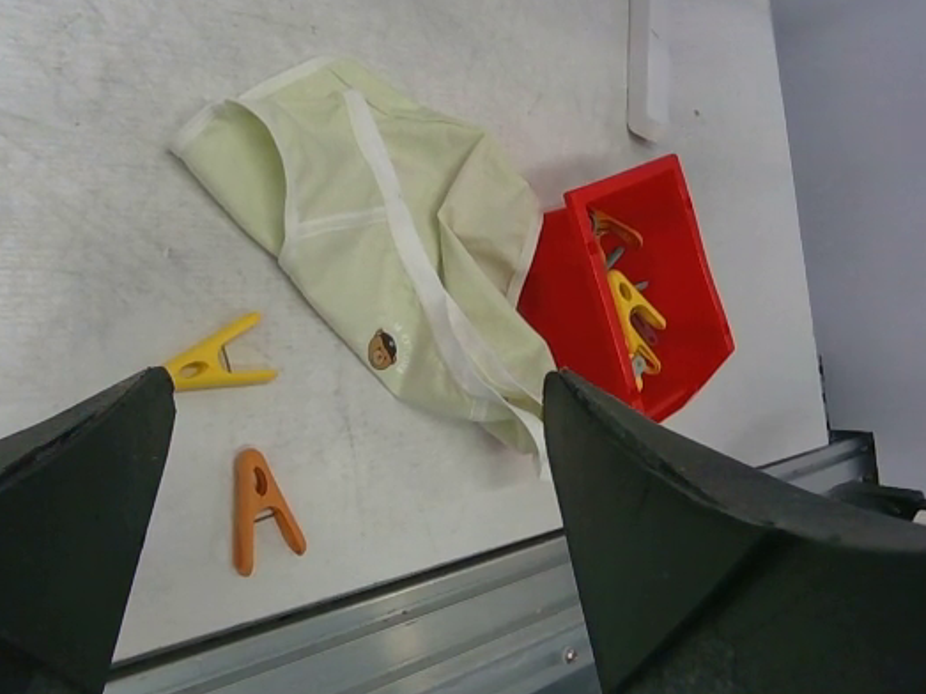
Where's the red bin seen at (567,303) relative to the claw, left or right? Right, judging by the image.
How far am I from the yellow clothespin seen at (200,367), measured at the fingertips? 0.200 metres in a straight line.
The orange clothespin seen at (255,489) - right of the hand or not? Reply YES or NO. NO
Would the red bin remain out ahead of the end effector after it moves 0.3 metres forward? Reply YES or NO. NO
